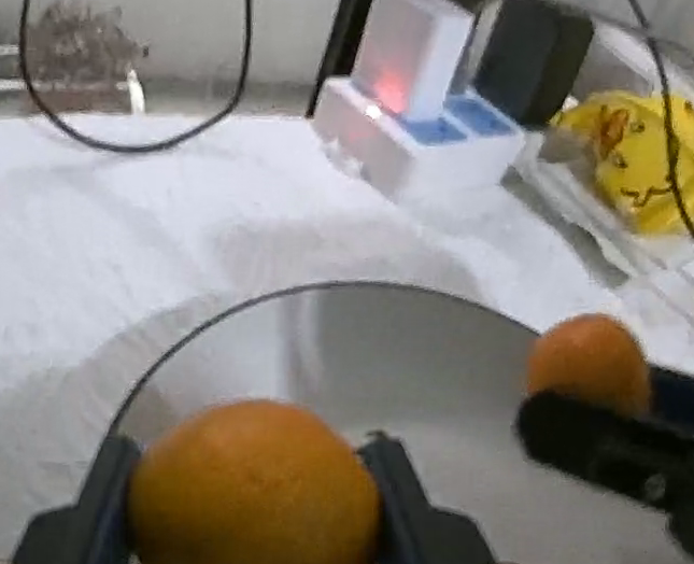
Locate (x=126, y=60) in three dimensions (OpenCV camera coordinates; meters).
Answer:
(-0.575, -0.598, 1.624)

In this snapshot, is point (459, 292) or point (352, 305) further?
point (459, 292)

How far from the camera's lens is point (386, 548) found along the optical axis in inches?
3.81

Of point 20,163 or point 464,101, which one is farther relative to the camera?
point 464,101

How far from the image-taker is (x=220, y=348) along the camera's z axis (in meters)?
0.168

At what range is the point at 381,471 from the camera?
0.356 feet

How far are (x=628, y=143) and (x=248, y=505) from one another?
0.956ft

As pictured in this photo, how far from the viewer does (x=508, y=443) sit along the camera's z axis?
20.1cm

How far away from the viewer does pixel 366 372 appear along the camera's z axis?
0.196m

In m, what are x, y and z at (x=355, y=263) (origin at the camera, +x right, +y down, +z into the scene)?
(0.003, -0.007, 0.258)

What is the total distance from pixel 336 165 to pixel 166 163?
0.083m

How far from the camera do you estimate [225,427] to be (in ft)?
0.315

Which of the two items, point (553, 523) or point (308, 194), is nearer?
point (553, 523)

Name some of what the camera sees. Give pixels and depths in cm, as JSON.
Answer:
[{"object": "plate", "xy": [468, 342], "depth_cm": 20.5}]

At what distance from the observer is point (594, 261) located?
1.037ft

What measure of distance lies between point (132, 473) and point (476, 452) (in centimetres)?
12.4

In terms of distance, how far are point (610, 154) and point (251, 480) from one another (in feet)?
0.937

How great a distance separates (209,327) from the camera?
16.7cm
